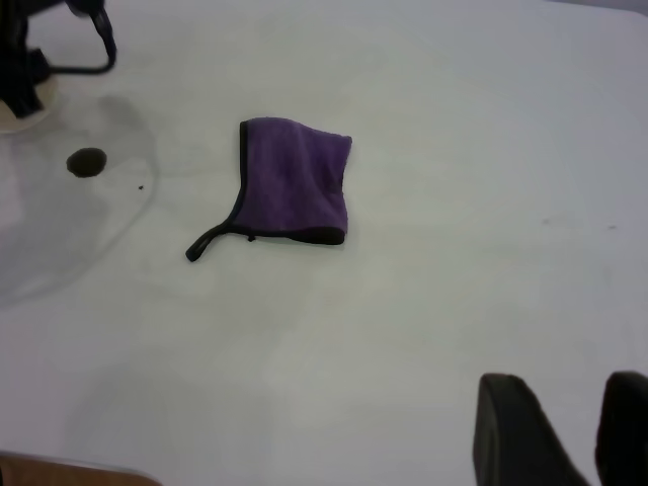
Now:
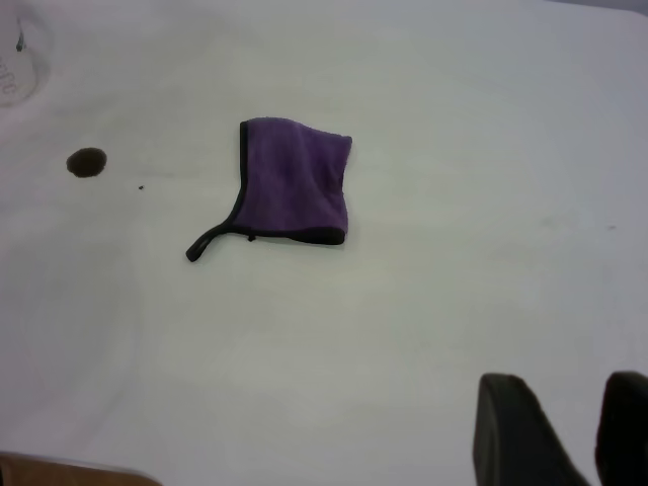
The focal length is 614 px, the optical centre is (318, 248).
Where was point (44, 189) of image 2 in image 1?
[44, 189]
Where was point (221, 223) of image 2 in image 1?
[221, 223]
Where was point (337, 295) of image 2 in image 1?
[337, 295]
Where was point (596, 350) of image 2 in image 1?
[596, 351]
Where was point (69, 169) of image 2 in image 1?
[69, 169]
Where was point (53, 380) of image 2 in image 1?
[52, 379]
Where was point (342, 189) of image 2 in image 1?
[342, 189]
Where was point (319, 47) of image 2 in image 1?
[319, 47]
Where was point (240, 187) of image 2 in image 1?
[240, 187]
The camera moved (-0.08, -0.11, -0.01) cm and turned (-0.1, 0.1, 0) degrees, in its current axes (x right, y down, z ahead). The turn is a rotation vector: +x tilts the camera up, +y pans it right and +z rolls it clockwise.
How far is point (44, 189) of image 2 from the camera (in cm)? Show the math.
Match in image 1: (44, 189)
Lens distortion: small
With the camera's turn undone = (44, 189) rotated by (0.1, -0.1, 0) degrees = (43, 188)
Parallax in x = 43 − 44 = -1 px, too small to triangulate
Estimated depth ≈ 56.8 cm
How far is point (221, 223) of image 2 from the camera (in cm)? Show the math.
Match in image 1: (221, 223)
Lens distortion: small
With the camera's turn undone = (221, 223) rotated by (0.1, -0.1, 0) degrees = (220, 222)
Parallax in x = 220 − 221 = -1 px, too small to triangulate
Estimated depth ≈ 55.3 cm
